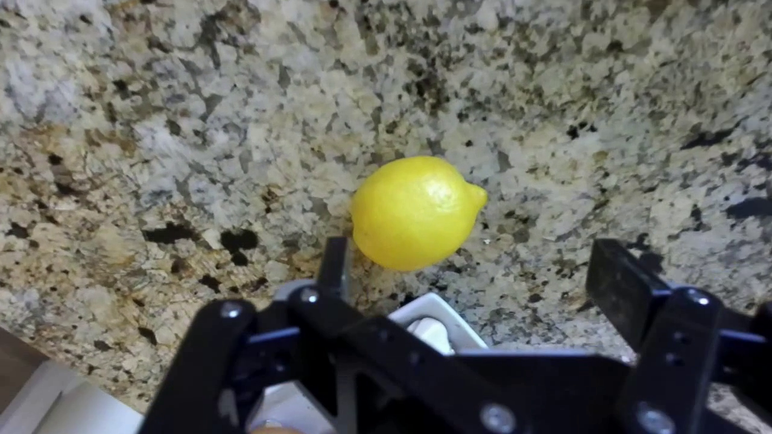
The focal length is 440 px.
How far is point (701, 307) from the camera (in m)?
0.111
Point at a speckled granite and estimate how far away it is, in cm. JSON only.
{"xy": [205, 116], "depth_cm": 23.2}
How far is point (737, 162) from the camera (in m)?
0.259
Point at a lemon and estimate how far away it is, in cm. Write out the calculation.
Location: (417, 204)
Endpoints: (375, 262), (450, 164)
Apparent span = √((450 - 375)² + (262 - 164)²) = 123 px
True span ≈ 6.2 cm
Distance = focal length · true span / apparent span = 440 · 6.2 / 123 = 22.2 cm
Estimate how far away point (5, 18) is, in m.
0.205
